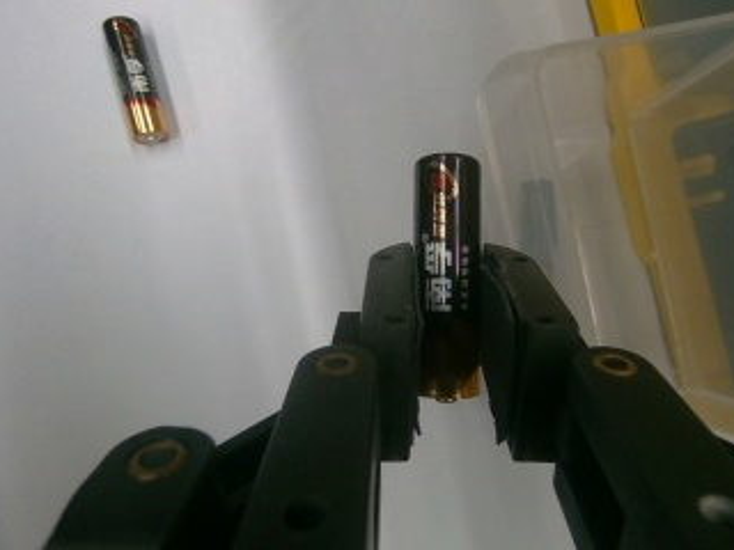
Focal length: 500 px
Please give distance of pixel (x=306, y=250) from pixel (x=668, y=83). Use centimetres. 15.6 cm
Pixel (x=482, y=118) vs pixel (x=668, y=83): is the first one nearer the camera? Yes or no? no
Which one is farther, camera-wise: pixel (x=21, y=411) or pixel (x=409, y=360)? pixel (x=21, y=411)
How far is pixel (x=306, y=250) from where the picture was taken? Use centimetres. 21.7 cm
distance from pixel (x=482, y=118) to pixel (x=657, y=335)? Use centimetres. 12.6 cm
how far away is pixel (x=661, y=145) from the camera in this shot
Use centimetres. 18.7 cm
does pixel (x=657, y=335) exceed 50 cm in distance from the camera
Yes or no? no
